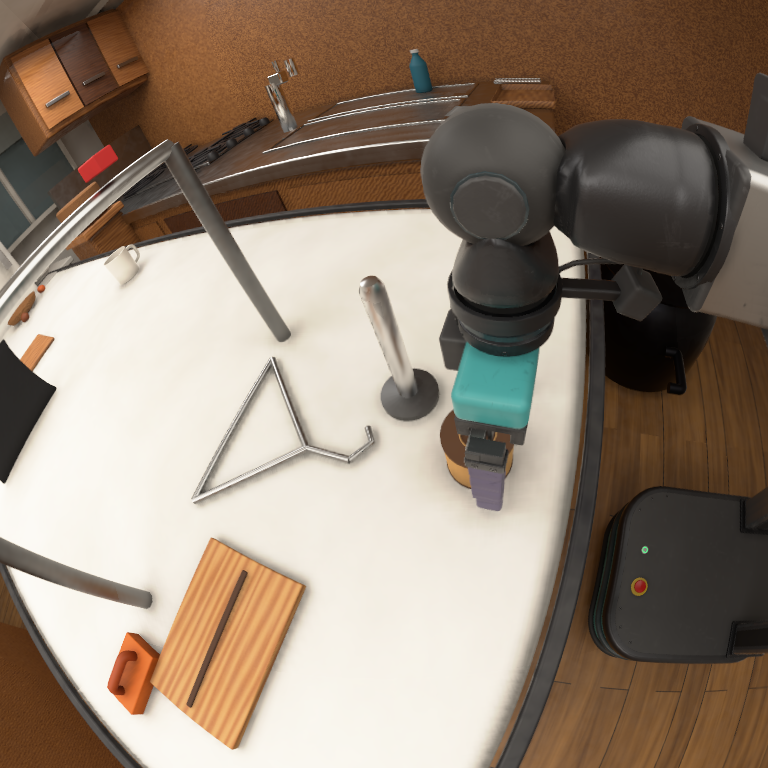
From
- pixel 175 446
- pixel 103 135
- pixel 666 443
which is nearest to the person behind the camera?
pixel 175 446

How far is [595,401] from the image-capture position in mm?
369

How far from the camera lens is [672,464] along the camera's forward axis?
1.056 m

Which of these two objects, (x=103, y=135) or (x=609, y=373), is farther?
(x=103, y=135)

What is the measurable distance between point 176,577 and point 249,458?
0.190m

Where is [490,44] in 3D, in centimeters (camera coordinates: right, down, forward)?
(48.2, -153.6, 115.4)

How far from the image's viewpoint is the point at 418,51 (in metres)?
1.199

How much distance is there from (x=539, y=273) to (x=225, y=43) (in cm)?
250.0

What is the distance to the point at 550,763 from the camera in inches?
24.34

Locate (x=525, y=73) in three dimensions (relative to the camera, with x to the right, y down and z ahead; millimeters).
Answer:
(650, -1426, 1219)

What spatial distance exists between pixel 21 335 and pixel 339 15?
2239mm

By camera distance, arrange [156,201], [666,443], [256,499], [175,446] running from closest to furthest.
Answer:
[256,499]
[175,446]
[666,443]
[156,201]

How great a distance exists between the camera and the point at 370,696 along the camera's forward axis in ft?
0.873

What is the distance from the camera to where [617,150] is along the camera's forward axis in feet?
0.345

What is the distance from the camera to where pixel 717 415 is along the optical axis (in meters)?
1.082

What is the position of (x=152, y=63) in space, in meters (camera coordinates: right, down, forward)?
(-1.577, -2.183, 1.530)

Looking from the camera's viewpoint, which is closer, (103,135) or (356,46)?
(356,46)

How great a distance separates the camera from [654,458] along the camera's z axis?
1.093m

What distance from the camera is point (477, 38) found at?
1148mm

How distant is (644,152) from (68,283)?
2.123m

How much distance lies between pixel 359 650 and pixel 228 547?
0.190 metres

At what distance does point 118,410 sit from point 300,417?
0.431 meters

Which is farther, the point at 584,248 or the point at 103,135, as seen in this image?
the point at 103,135
